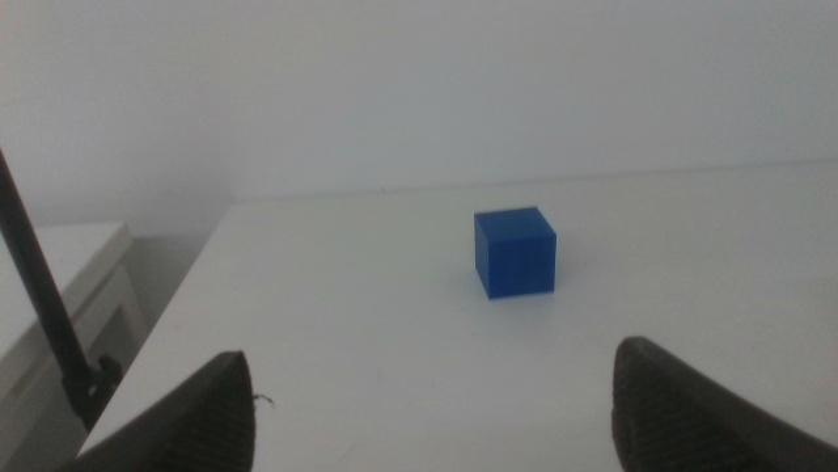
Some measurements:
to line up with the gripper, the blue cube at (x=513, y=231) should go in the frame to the left.
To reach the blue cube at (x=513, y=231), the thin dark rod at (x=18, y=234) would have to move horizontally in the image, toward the right.
